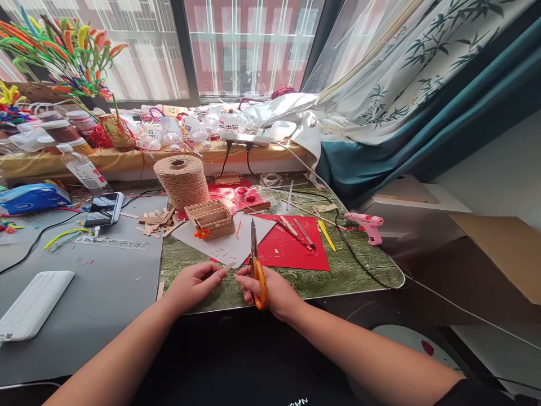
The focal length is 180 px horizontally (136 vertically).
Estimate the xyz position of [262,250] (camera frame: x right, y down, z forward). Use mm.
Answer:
(-24, 166, 474)

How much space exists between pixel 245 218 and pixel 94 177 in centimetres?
51.8

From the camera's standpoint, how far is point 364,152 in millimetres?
725

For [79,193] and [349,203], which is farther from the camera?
[349,203]

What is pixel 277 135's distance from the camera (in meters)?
0.654

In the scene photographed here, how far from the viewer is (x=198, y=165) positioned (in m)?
0.449

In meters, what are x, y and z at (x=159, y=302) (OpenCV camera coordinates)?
(-0.190, 0.228, 0.272)

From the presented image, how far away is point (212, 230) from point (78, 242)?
0.387 metres

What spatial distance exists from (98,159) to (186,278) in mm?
567

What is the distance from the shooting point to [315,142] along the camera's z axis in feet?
2.159

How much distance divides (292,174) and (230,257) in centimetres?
52.1

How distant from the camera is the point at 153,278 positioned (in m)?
0.368

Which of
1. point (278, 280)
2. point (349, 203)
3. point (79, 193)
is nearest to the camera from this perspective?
point (278, 280)

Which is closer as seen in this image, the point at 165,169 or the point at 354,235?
the point at 165,169

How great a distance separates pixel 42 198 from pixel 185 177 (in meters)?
0.473

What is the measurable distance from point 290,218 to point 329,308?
87.7cm

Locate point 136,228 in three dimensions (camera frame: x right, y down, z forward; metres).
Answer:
(-0.396, 0.102, 0.464)

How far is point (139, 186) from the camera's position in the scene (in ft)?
2.031

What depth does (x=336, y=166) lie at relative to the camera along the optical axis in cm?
71.3

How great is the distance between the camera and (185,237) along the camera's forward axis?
465 mm

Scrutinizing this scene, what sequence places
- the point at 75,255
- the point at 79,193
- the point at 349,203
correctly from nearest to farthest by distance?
the point at 75,255
the point at 79,193
the point at 349,203

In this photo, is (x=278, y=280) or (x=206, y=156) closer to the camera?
(x=278, y=280)

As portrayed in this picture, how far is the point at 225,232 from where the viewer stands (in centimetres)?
45.8
